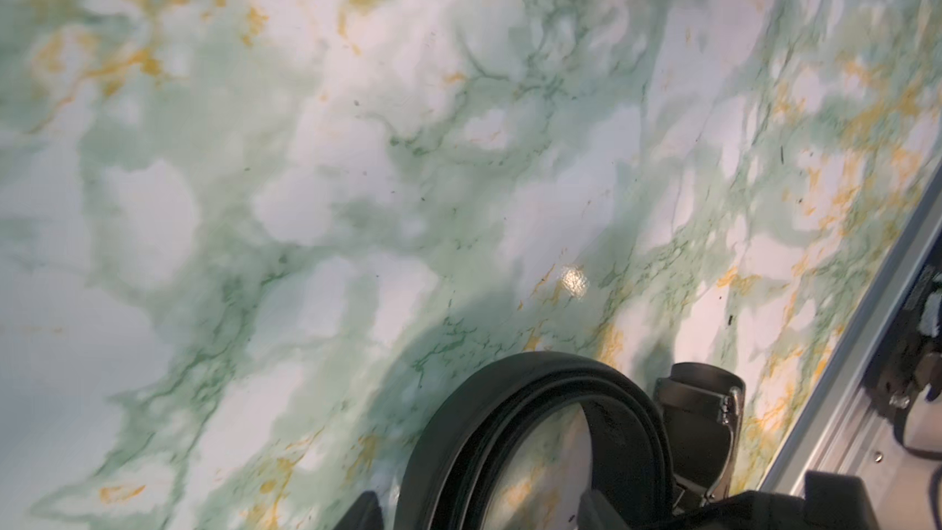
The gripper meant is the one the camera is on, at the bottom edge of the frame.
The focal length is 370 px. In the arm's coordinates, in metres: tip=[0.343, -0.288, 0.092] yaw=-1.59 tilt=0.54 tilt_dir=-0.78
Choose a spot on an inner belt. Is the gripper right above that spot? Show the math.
Inner belt: at (475, 433)
Spot straight below the gripper: (408, 409)
Error right in the image ≈ 0.017 m
Error up in the image ≈ 0.001 m
Image right, in the arm's axes = (cos(yaw), sin(yaw)) = (cos(-1.59), sin(-1.59)) = (-0.019, -1.000)
Image up, in the arm's axes = (-sin(yaw), cos(yaw)) = (1.000, -0.019)
Move = error right × image right + error up × image up = 0.017 × (-0.019, -1.000) + 0.001 × (1.000, -0.019) = (0.001, -0.017) m
Target = tip + move = (0.343, -0.288) + (0.001, -0.017) = (0.344, -0.305) m
Length of the move = √(0.001² + (-0.017)²) = 0.017 m
Lined up (within 0.02 m)? 0.017 < 0.02, so yes
